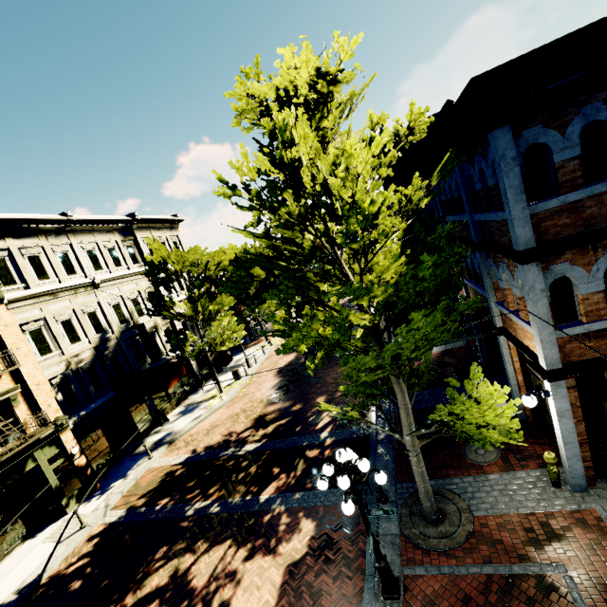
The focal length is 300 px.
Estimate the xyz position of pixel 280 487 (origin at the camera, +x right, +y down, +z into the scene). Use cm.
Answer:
(-86, 682, 1127)

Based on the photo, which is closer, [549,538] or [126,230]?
[549,538]

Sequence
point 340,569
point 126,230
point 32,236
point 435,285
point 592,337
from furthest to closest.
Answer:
point 126,230 → point 32,236 → point 340,569 → point 592,337 → point 435,285

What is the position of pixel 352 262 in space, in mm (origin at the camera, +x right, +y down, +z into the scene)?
(1251, -1057, 7773)

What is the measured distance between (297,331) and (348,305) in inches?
1094

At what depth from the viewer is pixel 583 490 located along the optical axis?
7.38 m

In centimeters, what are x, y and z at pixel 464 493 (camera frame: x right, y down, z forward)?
(446, 527, 841)

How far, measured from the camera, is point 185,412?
2105cm

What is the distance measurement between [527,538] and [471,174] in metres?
9.02

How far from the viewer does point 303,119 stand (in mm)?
5531

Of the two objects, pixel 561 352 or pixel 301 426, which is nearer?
pixel 561 352

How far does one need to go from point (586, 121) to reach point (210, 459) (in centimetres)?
1720

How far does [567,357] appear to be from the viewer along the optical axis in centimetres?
686

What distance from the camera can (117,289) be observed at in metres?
20.4

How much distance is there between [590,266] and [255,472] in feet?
41.8

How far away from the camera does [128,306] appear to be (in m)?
20.8

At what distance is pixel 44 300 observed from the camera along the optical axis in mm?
15938

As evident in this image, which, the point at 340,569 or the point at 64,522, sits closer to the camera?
the point at 340,569

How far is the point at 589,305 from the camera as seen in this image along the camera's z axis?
651cm

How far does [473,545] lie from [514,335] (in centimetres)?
550

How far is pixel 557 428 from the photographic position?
23.9ft

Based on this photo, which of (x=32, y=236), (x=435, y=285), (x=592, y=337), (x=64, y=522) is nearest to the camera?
(x=435, y=285)

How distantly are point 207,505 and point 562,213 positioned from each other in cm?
1423
